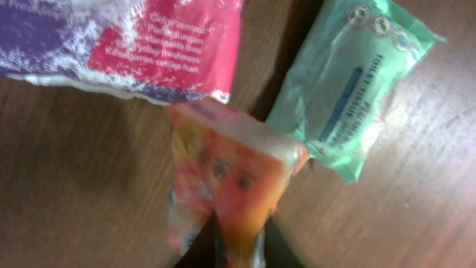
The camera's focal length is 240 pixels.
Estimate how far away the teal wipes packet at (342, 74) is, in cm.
14.7
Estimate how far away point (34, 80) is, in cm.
11.5
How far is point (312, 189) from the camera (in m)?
0.205
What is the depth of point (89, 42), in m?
0.096
